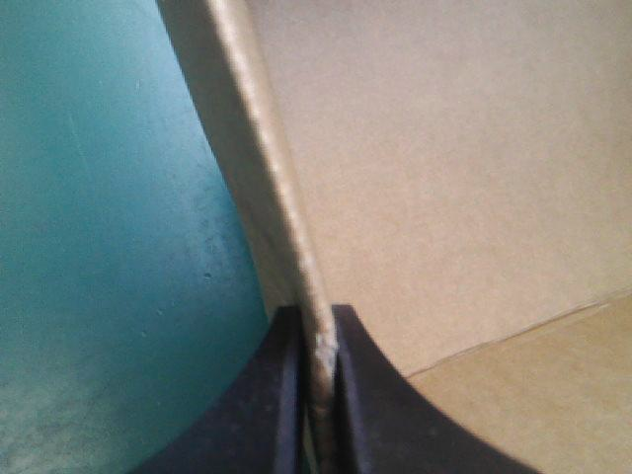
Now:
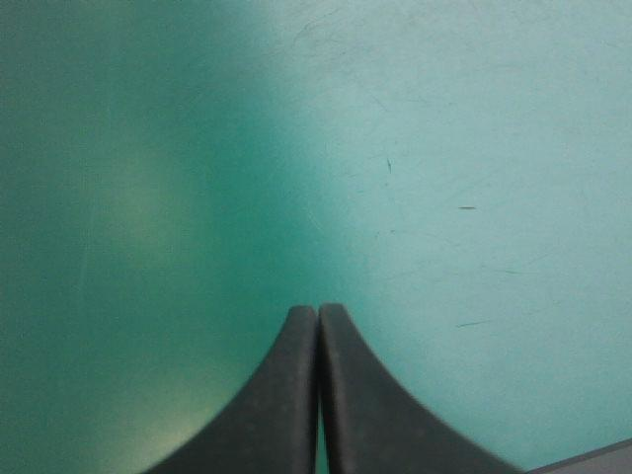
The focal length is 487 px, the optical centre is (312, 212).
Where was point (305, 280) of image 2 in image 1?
out of view
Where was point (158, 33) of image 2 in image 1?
out of view
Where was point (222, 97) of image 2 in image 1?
out of view
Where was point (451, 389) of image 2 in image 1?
out of view
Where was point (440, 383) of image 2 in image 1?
out of view
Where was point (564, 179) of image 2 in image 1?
out of view
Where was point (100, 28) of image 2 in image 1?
out of view
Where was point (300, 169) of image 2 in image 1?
out of view
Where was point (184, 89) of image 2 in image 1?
out of view
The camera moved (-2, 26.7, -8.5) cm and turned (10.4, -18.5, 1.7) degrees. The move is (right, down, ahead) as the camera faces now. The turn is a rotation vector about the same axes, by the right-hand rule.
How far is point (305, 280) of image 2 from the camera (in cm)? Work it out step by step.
Same point in image 1: out of view, so can't triangulate
Estimated depth: about 27.3 cm
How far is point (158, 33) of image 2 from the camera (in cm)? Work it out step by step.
Same point in image 1: out of view, so can't triangulate
Estimated depth: about 35.6 cm
